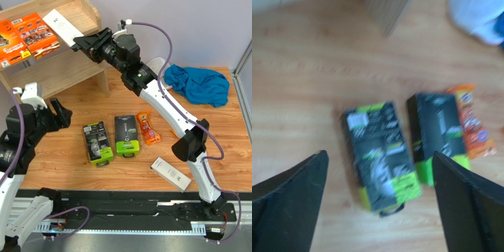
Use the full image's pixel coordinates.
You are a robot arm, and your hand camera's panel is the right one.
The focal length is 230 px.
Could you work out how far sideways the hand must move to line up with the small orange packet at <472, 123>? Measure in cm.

20.5 right

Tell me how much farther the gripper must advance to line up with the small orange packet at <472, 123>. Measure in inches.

10.1

